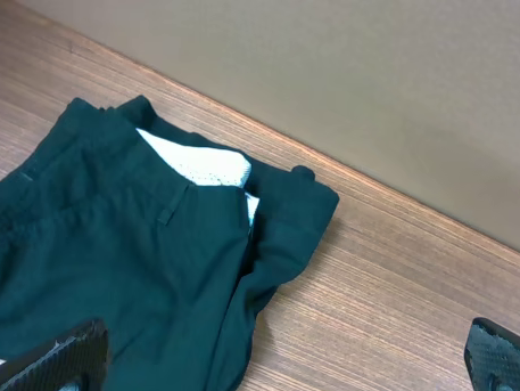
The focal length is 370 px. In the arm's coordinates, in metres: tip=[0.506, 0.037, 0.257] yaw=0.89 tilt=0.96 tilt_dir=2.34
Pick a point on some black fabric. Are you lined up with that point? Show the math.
Black fabric: at (93, 238)
Going straight down, the gripper lands at: (238, 382)
Offset right in the image ~ -0.137 m
Offset up in the image ~ 0.112 m
Image right, in the arm's axes = (cos(yaw), sin(yaw)) = (cos(0.89), sin(0.89)) = (0.629, 0.777)
Image up, in the arm's axes = (-sin(yaw), cos(yaw)) = (-0.777, 0.629)
Move = offset right * image right + offset up * image up = -0.137 * (0.629, 0.777) + 0.112 * (-0.777, 0.629) = (-0.173, -0.036) m
New position = tip + move = (0.506, 0.037) + (-0.173, -0.036) = (0.333, 0.001) m
Distance to move = sqrt((-0.173)**2 + (-0.036)**2) = 0.177 m
Lined up (within 0.02 m)? 0.177 >= 0.02, so no
